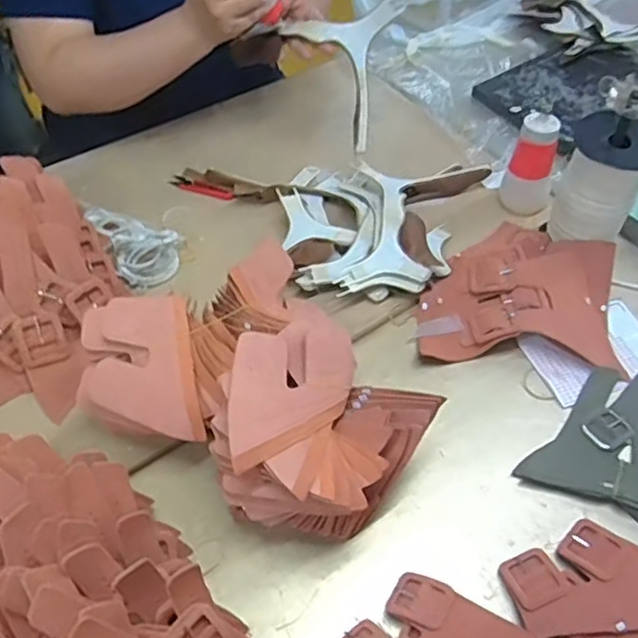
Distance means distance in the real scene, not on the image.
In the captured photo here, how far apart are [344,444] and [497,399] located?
0.715 ft

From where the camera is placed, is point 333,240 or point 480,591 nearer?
point 480,591

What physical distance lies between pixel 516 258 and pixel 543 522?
12.69 inches

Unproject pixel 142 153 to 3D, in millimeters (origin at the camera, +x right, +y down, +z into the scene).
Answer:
(-269, -251, 1014)

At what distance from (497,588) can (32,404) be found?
509 millimetres

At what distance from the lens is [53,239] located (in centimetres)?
69.9

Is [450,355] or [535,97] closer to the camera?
[450,355]

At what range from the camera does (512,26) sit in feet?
3.908

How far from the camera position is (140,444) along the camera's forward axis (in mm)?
649

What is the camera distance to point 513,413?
0.677 meters

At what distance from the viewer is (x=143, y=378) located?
62.3 centimetres

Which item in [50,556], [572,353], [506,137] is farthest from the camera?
[506,137]

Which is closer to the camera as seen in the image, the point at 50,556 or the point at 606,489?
the point at 50,556

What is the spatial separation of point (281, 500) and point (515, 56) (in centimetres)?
95.2

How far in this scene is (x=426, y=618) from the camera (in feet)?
1.715

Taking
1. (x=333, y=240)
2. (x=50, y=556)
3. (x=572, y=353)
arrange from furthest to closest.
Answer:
(x=333, y=240) → (x=572, y=353) → (x=50, y=556)

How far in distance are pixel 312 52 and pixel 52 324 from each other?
48.8 centimetres

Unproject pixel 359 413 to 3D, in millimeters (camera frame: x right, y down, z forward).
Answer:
(37, 87, 579)

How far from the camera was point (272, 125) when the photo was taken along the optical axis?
1.041 m

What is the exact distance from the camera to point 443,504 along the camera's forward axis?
0.612 m

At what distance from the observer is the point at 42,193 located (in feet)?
2.513

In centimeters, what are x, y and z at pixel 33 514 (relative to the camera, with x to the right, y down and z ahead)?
(-21.9, 15.2, 49.4)

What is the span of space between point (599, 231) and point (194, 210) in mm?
526
